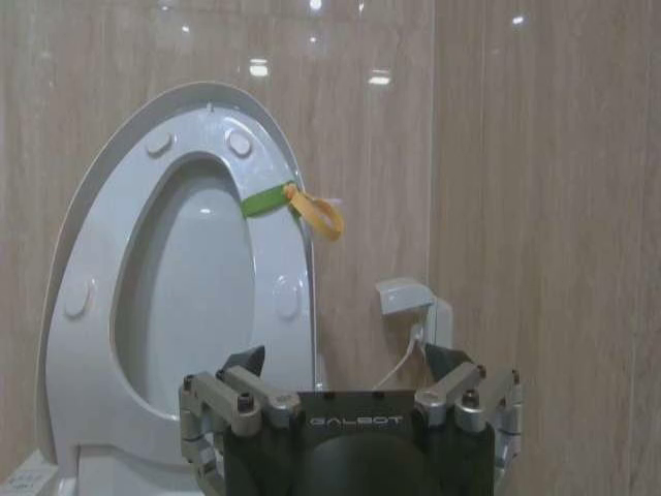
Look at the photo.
The spot at column 464, row 327 farther than the spot at column 499, row 99 by? A rough figure will do. Write numbers in words.
=> eleven centimetres
The spot at column 74, row 97 farther than the spot at column 96, row 203 by? A rough figure will do. Write numbers in words.
=> twenty-seven centimetres
The spot at column 79, row 154 farther than the spot at column 325, row 225 by? A rough figure will do. Write numbers in words.
=> thirty centimetres
Give me the range from the camera to the spot at column 127, row 366. A rough figure will do. Write numbers in words.
=> forty-nine centimetres
